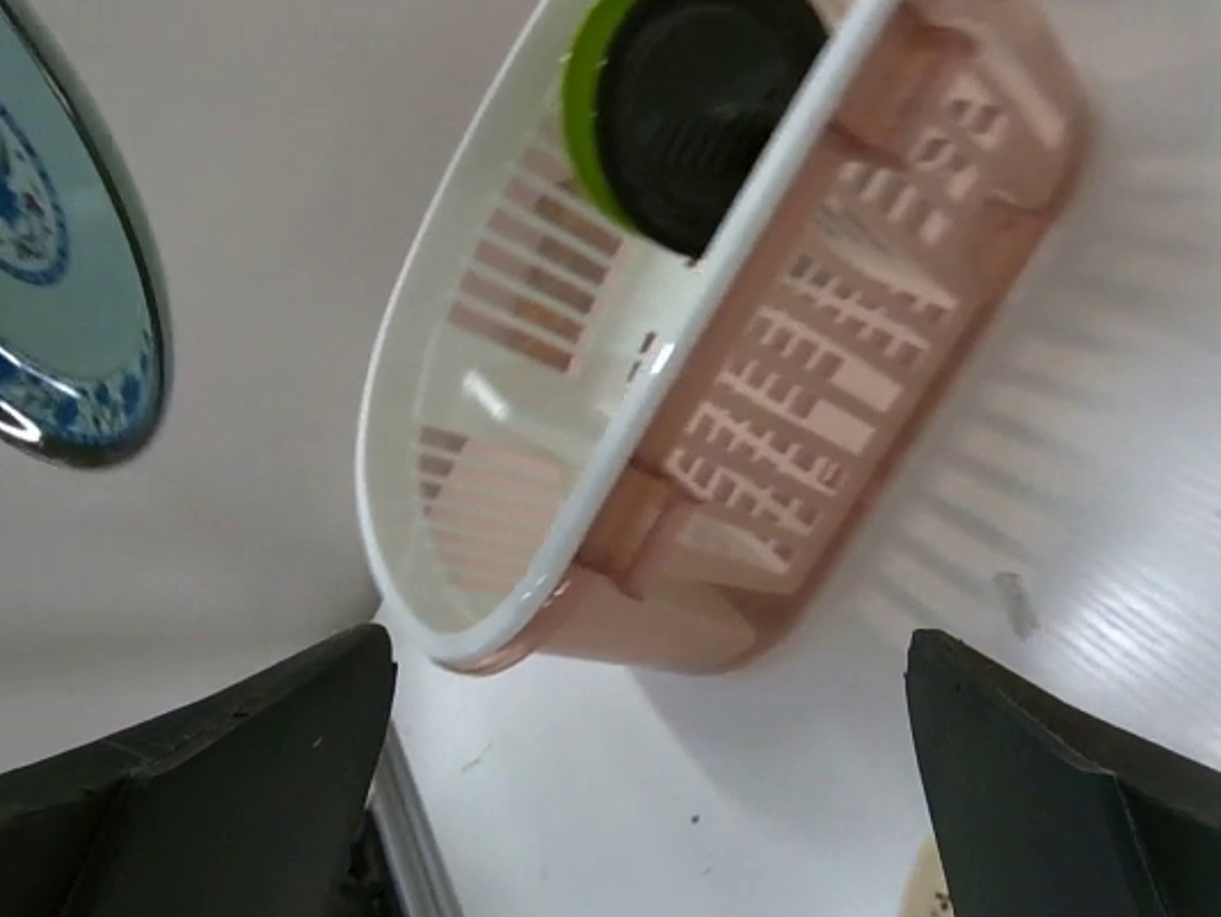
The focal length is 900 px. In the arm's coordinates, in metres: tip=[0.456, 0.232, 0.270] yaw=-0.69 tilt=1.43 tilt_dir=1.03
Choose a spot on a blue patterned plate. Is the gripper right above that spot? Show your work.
Blue patterned plate: at (49, 344)
Spot straight below the gripper: (1191, 832)
Gap right in the picture ≈ -0.141 m
Gap up in the picture ≈ 0.098 m
Picture right, in the arm's axes = (cos(yaw), sin(yaw)) = (cos(-0.69), sin(-0.69)) = (0.771, -0.637)
Picture up, in the arm's axes = (-sin(yaw), cos(yaw)) = (0.637, 0.771)
Move = gap right × picture right + gap up × picture up = -0.141 × (0.771, -0.637) + 0.098 × (0.637, 0.771) = (-0.046, 0.165) m
Goal = tip + move = (0.456, 0.232) + (-0.046, 0.165) = (0.410, 0.397) m
Distance to move = √((-0.046)² + 0.165²) = 0.171 m
Lined up (within 0.02 m)? 0.171 ≥ 0.02, so no
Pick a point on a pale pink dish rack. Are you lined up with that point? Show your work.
Pale pink dish rack: at (627, 447)
Spot straight below the gripper: (1191, 832)
Gap right in the picture ≈ -0.105 m
Gap up in the picture ≈ 0.127 m
Picture right, in the arm's axes = (cos(yaw), sin(yaw)) = (cos(-0.69), sin(-0.69)) = (0.771, -0.637)
Picture up, in the arm's axes = (-sin(yaw), cos(yaw)) = (0.637, 0.771)
Move = gap right × picture right + gap up × picture up = -0.105 × (0.771, -0.637) + 0.127 × (0.637, 0.771) = (0.000, 0.165) m
Goal = tip + move = (0.456, 0.232) + (0.000, 0.165) = (0.456, 0.397) m
Distance to move = √(0.000² + 0.165²) = 0.165 m
Lined up (within 0.02 m)? 0.165 ≥ 0.02, so no
